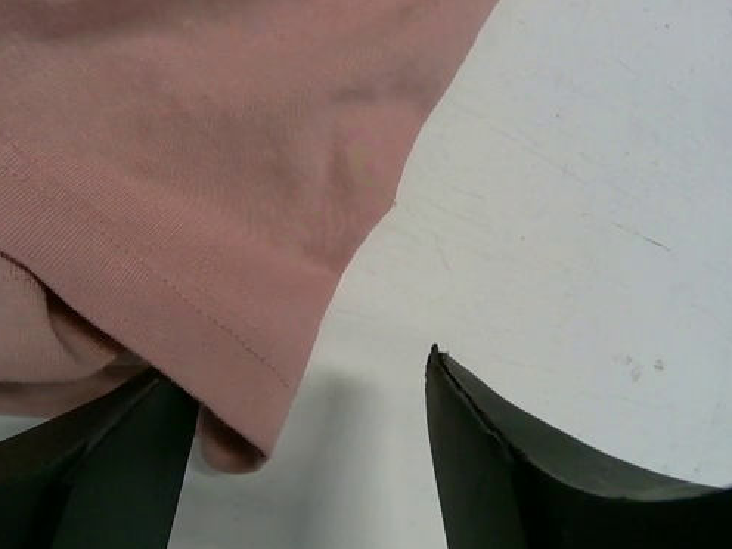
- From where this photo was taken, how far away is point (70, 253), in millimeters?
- It's about 121 millimeters away.
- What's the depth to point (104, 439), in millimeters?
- It's roughly 86 millimeters from the lens.
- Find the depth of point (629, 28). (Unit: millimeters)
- Roughly 245 millimeters.
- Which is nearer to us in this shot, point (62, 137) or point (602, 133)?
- Point (62, 137) is nearer the lens.
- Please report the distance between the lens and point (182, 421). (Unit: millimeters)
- Approximately 131 millimeters.
